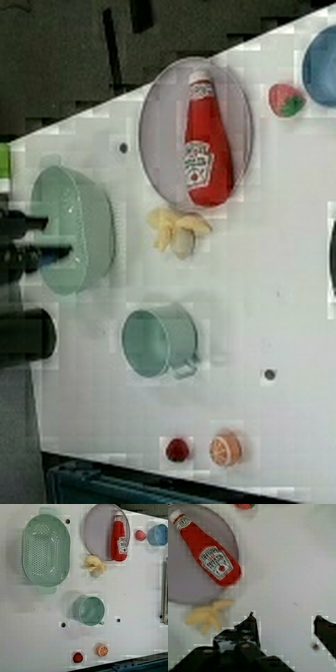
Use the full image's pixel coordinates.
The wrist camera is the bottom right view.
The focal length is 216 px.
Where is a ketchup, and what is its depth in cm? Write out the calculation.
Pixel: (208, 556)
Edges: (170, 515), (236, 581)
Size in pixels = √((236 − 170)² + (581 − 515)²) = 93 px
True size ≈ 20.9 cm
Distance from the camera = focal length × true size / size in pixels = 216 × 20.9 / 93 = 48.5 cm
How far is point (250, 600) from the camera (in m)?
0.527
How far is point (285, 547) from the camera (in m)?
0.538
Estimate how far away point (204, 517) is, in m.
0.512
